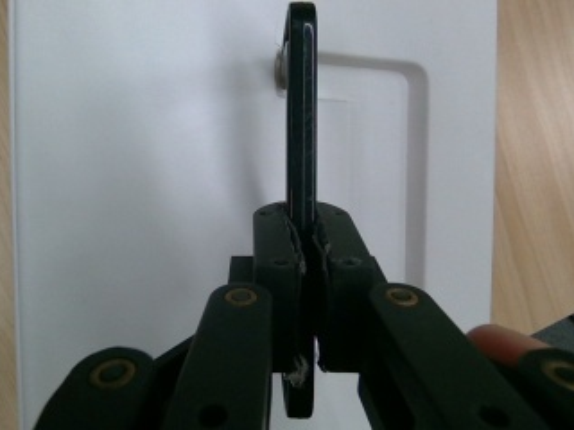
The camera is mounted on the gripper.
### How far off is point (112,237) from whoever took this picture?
approx. 18.8 centimetres

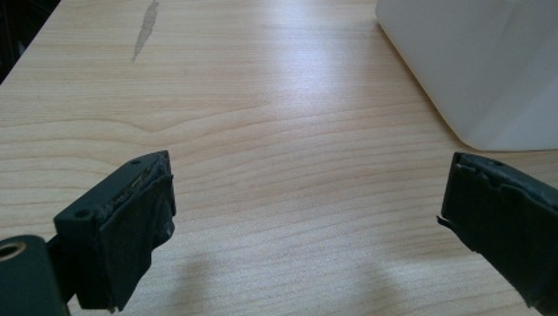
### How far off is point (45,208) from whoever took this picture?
approx. 11.8 centimetres

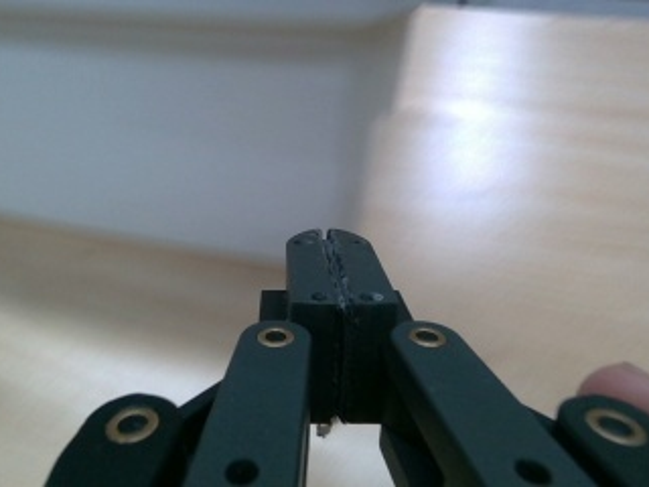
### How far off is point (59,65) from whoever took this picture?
approx. 14.5 centimetres

